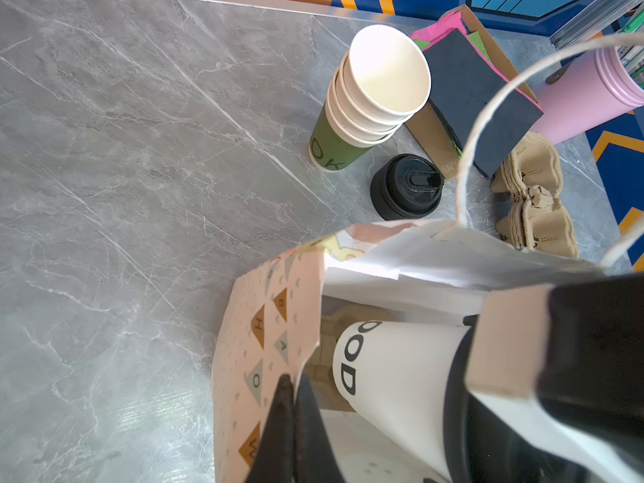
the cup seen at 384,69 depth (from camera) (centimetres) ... 27
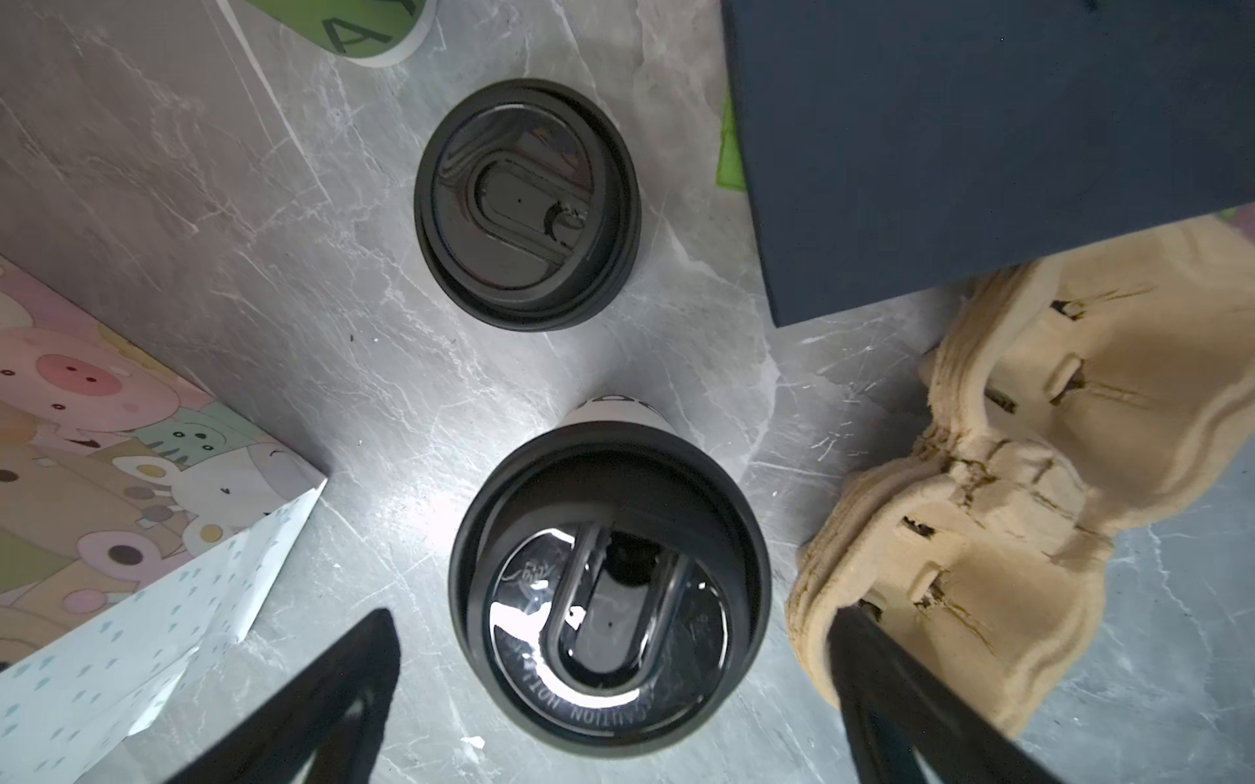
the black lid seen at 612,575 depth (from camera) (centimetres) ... 11
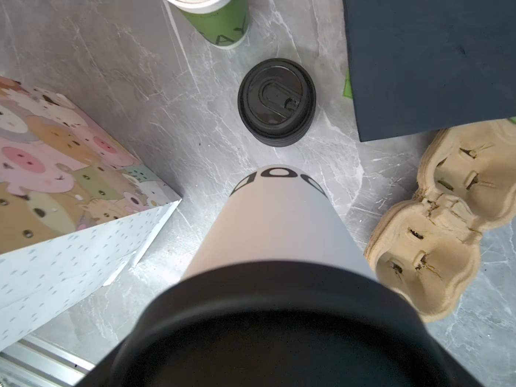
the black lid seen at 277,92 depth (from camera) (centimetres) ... 27
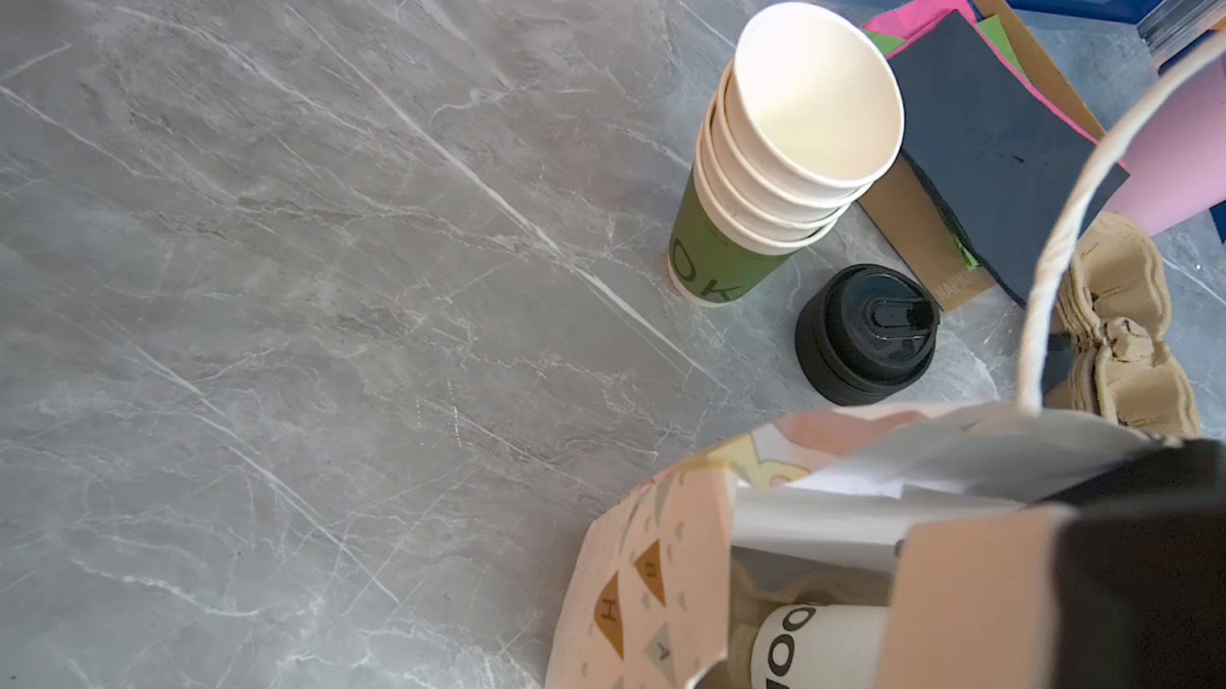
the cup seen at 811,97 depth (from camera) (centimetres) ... 26
